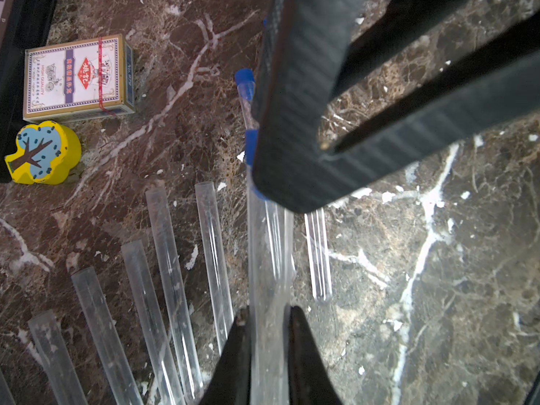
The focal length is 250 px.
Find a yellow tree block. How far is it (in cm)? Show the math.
Pixel: (47, 154)
Edge pixels: (15, 140), (69, 170)
Size in the image = √((69 - 15)² + (170 - 140)²) = 62 px
Real size ≈ 5.0 cm
Distance from the camera = focal length · real size / size in the image = 250 · 5.0 / 62 = 20.2 cm
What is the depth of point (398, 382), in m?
0.176
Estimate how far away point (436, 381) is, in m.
0.174
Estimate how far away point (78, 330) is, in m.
0.198
